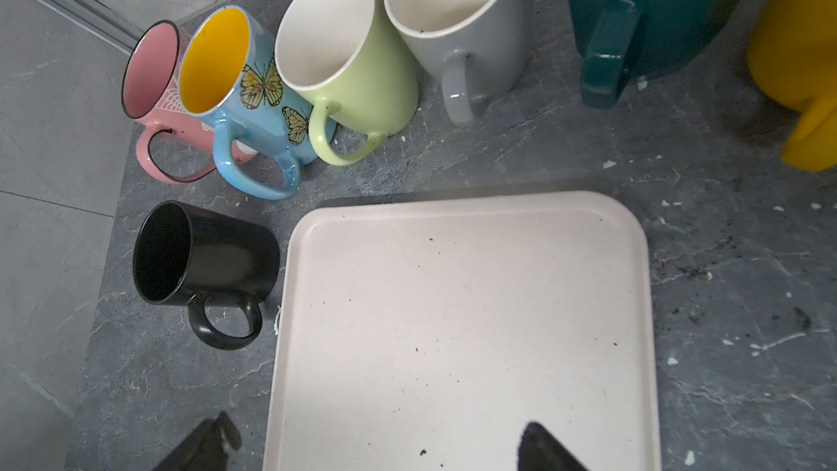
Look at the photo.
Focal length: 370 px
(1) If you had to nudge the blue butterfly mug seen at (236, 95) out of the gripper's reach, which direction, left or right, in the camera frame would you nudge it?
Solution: left
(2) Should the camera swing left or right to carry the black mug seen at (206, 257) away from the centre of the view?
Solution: right
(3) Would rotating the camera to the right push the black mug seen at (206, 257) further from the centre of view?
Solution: yes
